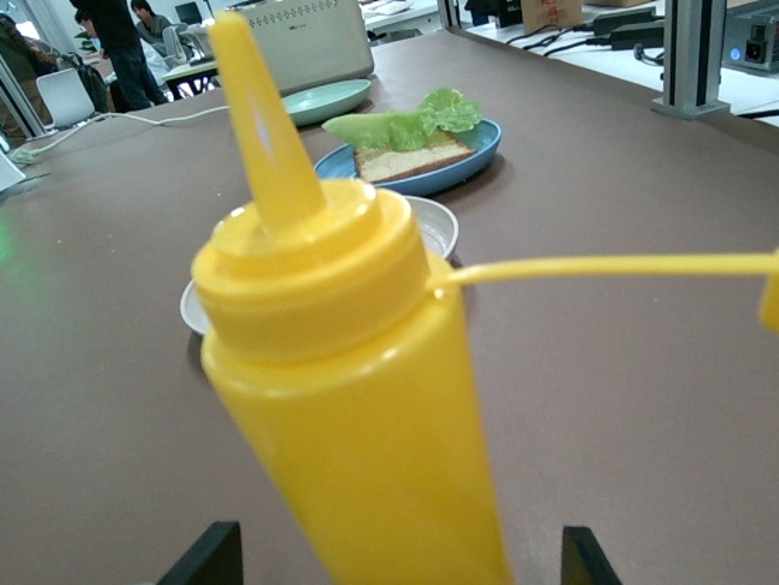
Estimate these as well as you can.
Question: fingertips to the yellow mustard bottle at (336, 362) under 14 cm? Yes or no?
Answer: Yes.

